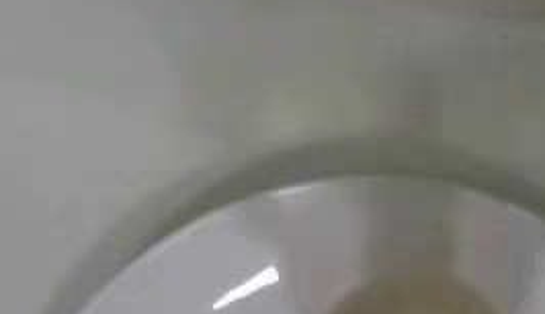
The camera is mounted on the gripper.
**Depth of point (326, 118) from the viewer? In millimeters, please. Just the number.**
321

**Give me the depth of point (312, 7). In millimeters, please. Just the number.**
329

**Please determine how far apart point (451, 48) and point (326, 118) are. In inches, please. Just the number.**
2.8

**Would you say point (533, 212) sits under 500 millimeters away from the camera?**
Yes.

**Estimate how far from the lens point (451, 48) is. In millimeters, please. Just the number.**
323

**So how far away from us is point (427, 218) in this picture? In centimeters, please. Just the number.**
29.2

